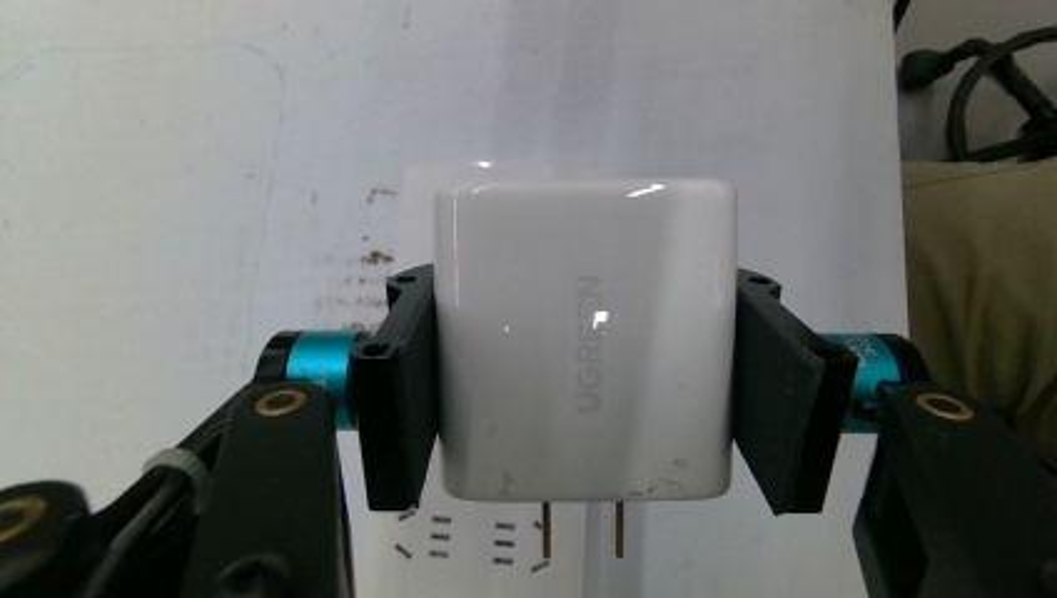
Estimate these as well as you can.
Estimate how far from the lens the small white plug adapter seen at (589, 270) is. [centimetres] 7.3 cm
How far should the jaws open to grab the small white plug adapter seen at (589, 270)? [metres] 0.040 m
